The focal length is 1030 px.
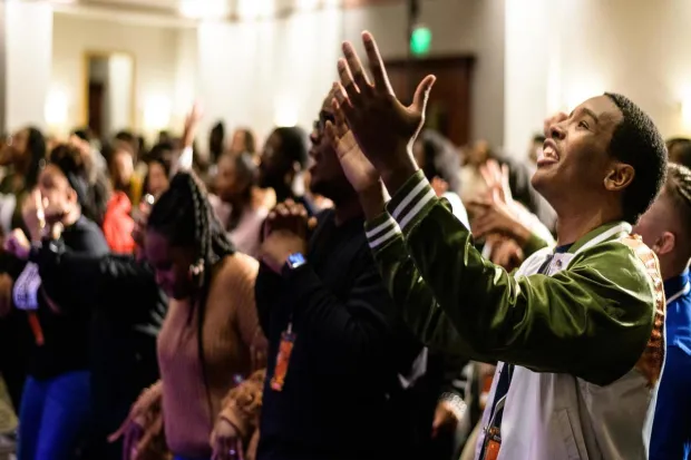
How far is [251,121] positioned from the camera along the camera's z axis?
15.7 metres

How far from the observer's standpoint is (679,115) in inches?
282

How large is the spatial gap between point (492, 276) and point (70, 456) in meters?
2.91

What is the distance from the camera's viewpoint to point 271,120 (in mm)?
15383

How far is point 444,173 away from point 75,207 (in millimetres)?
1560

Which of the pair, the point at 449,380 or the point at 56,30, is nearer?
the point at 449,380

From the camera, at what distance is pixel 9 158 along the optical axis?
281 inches

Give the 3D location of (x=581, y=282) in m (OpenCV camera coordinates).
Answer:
(0.40, 0.09, 1.76)

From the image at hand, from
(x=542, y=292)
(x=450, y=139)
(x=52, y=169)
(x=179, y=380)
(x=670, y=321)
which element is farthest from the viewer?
(x=450, y=139)

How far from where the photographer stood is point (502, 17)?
37.8 feet

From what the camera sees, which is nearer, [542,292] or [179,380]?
[542,292]

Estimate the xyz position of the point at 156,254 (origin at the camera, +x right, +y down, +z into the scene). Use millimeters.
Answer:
(-579, 75, 3152)

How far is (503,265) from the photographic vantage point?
2.74 m

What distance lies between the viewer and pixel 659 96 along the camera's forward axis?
7227mm

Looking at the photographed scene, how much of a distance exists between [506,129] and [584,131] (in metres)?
9.71

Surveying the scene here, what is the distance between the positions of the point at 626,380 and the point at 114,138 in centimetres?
945

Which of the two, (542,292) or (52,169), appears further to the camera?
(52,169)

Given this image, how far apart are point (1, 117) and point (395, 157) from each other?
12.8 m

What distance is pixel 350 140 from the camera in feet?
6.66

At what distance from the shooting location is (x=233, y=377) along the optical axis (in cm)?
312

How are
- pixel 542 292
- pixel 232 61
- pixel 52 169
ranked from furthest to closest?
pixel 232 61
pixel 52 169
pixel 542 292

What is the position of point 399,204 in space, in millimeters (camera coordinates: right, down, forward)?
(88, -42, 1684)

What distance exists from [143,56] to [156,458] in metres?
15.4
